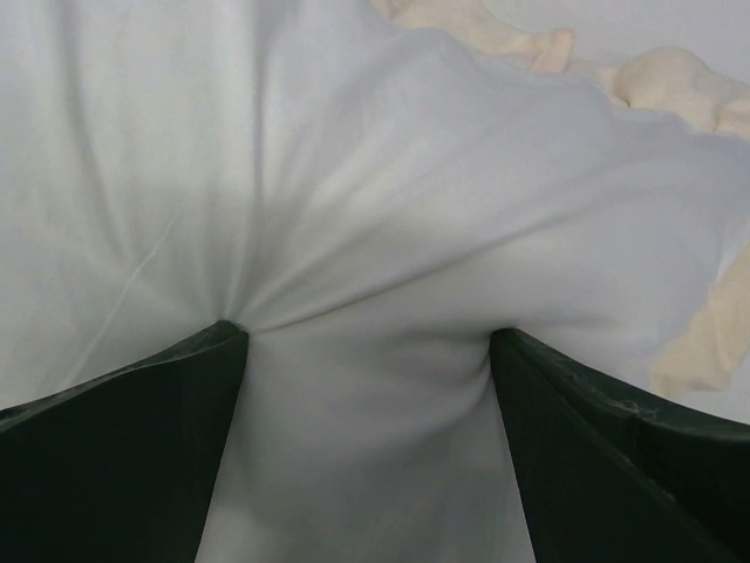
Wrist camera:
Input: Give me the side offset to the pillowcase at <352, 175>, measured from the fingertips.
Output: 0.3 cm left, more or less.
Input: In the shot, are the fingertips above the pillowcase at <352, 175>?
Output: No.
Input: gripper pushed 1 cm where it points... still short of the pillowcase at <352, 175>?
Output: yes
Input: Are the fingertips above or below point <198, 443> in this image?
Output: In the image, the fingertips are above point <198, 443>.
